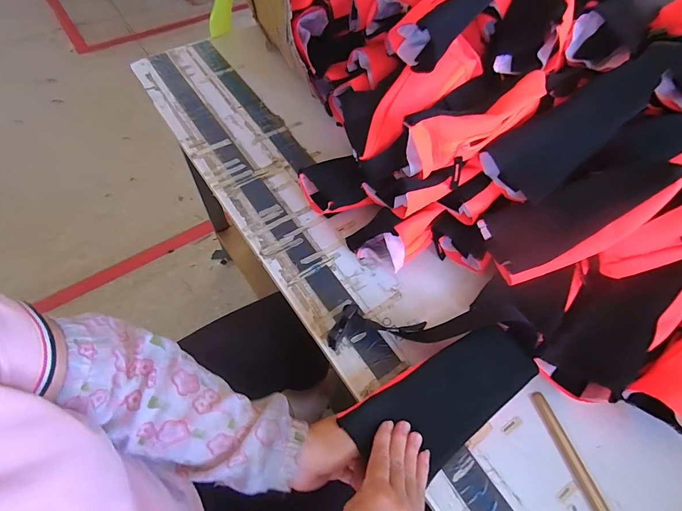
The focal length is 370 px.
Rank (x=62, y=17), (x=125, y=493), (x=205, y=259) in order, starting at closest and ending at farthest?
1. (x=125, y=493)
2. (x=205, y=259)
3. (x=62, y=17)

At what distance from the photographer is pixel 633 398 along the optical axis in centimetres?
44.9

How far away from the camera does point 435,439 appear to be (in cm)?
40.3

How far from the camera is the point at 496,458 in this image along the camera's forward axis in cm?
41.9

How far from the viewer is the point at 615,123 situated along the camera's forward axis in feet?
1.532

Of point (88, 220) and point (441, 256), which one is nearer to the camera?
point (441, 256)

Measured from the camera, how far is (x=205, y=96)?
717mm

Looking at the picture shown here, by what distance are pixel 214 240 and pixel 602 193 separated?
1.227m

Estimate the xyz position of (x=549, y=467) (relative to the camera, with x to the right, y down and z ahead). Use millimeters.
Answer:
(239, 243, 417)

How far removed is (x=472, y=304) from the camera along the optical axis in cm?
49.8

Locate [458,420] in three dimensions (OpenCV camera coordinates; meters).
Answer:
(0.132, 0.187, 0.413)

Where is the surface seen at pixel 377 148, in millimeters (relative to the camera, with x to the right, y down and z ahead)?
(50, -145, 503)

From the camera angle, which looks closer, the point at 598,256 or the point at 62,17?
the point at 598,256

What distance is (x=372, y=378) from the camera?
0.459 m

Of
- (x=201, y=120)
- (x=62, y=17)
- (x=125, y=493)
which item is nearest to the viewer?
(x=125, y=493)

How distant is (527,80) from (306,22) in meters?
0.356

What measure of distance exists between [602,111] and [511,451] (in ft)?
1.438

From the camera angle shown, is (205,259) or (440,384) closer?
(440,384)

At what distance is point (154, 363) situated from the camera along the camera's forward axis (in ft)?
1.124

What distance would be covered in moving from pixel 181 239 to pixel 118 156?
0.604m

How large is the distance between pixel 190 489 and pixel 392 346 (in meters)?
0.274

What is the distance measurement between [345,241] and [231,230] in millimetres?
756

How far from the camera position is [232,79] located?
73.8 centimetres
